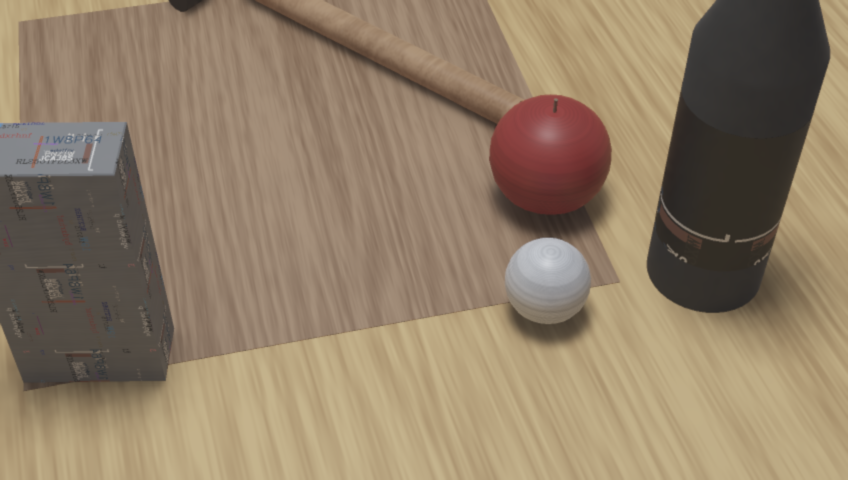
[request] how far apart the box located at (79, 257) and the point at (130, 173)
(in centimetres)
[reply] approx. 5.5 cm
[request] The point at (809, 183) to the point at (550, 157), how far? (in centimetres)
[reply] approx. 20.9 cm
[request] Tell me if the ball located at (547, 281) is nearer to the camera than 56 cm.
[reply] no
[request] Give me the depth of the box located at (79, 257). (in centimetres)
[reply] approx. 65.6 cm
